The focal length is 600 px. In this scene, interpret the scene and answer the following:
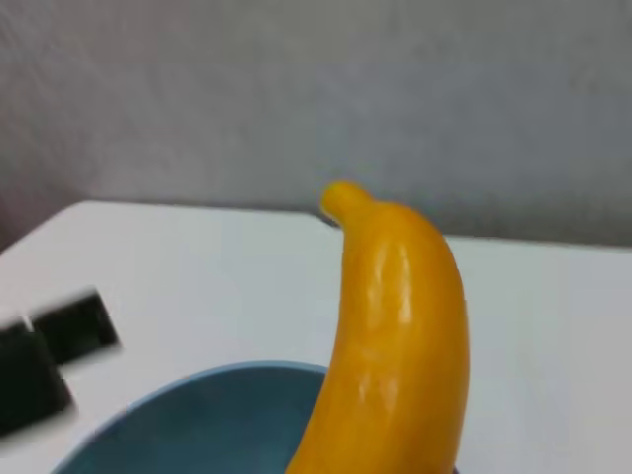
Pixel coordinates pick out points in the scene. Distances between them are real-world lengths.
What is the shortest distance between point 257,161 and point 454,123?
242mm

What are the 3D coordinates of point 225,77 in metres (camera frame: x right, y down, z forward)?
(-0.099, -0.164, 0.611)

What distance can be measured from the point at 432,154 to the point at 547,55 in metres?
0.136

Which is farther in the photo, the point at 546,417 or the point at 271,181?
the point at 271,181

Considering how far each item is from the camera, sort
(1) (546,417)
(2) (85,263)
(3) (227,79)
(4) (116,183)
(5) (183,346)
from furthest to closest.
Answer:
1. (4) (116,183)
2. (2) (85,263)
3. (3) (227,79)
4. (5) (183,346)
5. (1) (546,417)

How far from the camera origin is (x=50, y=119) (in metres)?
0.799

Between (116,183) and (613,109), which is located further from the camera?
(116,183)

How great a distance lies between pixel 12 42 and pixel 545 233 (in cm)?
64.8

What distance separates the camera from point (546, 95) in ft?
1.515

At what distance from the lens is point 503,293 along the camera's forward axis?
49.2cm

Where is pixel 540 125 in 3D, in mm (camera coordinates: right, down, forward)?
(173, -90, 480)

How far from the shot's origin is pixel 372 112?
21.64 inches

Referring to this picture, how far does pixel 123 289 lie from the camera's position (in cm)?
64.7

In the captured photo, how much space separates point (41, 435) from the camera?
18.82 inches

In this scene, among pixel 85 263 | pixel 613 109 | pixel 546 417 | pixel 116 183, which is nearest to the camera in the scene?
pixel 546 417

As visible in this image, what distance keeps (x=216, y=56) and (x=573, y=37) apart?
33.3 centimetres

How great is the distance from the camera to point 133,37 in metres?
0.634

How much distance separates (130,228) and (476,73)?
0.489 metres

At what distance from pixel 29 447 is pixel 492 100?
45.7cm

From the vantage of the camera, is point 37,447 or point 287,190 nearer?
point 37,447

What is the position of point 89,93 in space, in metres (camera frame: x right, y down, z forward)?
(-0.279, -0.174, 0.722)

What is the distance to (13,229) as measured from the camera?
1.019 meters

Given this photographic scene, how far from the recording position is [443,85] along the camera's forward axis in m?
0.498
